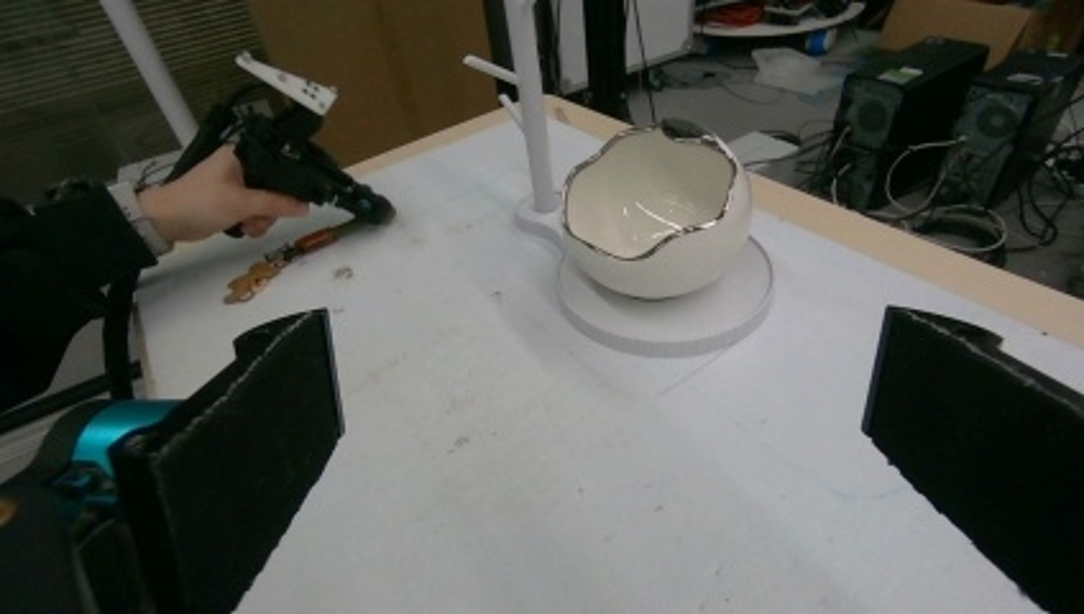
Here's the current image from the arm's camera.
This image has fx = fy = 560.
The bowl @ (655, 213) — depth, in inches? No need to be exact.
The bowl @ (655, 213) sits about 17 inches away.
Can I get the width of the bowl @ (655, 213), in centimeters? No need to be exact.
Maybe 13 centimeters.
